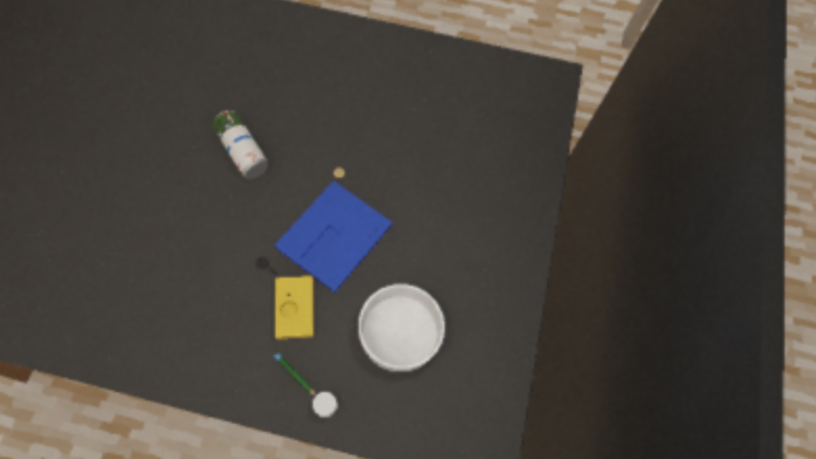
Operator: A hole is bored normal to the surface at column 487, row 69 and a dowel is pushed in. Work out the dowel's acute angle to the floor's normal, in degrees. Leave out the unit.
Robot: 0
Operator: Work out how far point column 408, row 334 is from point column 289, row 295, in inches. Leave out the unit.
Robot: 8.8
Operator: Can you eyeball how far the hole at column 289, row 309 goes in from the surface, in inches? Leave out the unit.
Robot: 0.5
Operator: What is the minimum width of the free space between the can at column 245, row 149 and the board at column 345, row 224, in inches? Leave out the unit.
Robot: 4.5
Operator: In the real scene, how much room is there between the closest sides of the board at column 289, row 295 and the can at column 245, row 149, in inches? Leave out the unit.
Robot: 8.3
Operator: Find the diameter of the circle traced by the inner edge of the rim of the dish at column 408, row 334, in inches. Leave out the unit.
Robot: 5.4
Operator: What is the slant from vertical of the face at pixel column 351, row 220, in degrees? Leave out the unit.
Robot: 90
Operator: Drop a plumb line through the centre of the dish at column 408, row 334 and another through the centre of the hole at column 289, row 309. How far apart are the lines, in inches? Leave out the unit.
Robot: 7.8
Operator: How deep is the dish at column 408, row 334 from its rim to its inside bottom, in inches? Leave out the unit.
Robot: 1.9
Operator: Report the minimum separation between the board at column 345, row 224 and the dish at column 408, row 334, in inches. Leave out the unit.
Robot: 2.6
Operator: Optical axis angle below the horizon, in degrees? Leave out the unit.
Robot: 66
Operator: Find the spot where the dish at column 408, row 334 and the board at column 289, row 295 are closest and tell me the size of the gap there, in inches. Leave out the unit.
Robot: 3.2
